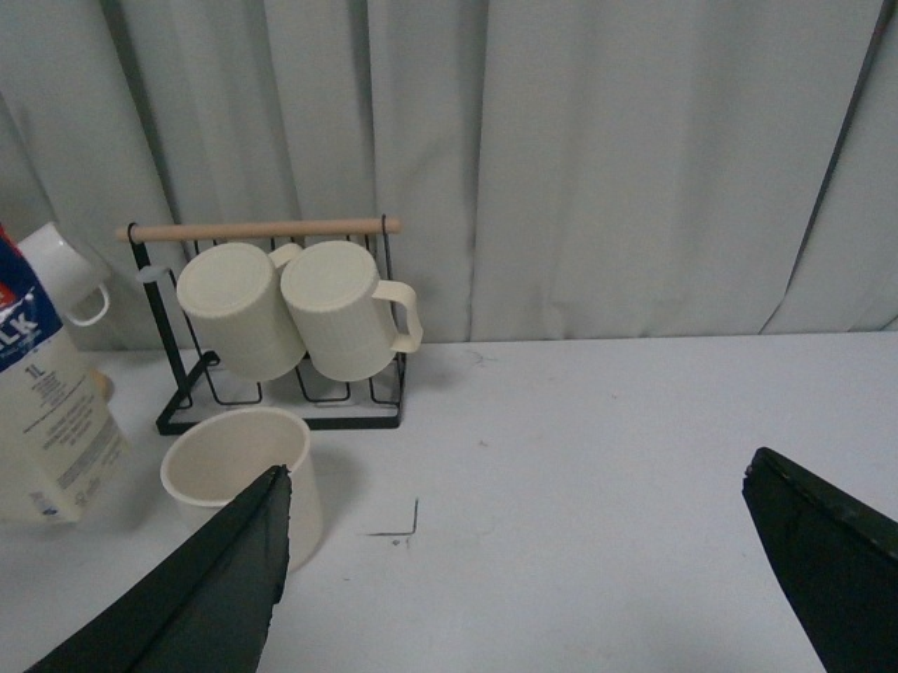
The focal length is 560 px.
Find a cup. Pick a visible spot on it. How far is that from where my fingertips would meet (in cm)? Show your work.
Where the fingertips would meet: at (493, 468), depth ~ 10.0 cm
Cup: at (338, 297), depth ~ 41.9 cm
Ahead = object depth - fingertip depth = 41.9 - 10.0 = 31.9 cm
Right of the fingertips ~ -9.1 cm
Down from the fingertips ~ -5.6 cm
Total distance = sqrt(ahead**2 + right**2 + down**2) = sqrt(31.9**2 + (-9.1)**2 + (-5.6)**2) = 33.6 cm
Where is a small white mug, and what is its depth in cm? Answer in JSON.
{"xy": [229, 295], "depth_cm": 42.0}
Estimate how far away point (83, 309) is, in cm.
53.5
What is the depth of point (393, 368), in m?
0.578
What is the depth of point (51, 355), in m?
0.305
